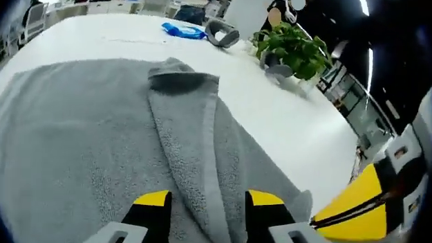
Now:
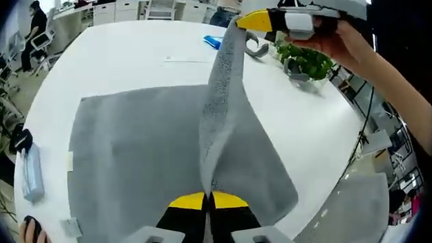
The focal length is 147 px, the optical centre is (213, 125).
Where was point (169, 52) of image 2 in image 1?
[110, 35]
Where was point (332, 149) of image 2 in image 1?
[325, 168]
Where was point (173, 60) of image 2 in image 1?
[106, 40]
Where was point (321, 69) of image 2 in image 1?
[309, 65]
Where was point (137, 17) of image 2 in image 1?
hidden
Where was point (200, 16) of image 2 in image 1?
hidden
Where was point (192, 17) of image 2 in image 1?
hidden
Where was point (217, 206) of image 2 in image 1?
on the gripper
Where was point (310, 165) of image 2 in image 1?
hidden
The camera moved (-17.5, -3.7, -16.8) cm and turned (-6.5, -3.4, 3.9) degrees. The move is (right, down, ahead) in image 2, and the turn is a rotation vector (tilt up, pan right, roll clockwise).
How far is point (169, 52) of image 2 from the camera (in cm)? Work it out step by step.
In image 1: (110, 35)
Lens distortion: too large to triangulate
Depth ≈ 46.6 cm
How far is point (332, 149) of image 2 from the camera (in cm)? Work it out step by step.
In image 1: (325, 168)
Lens distortion: too large to triangulate
Depth ≈ 42.8 cm
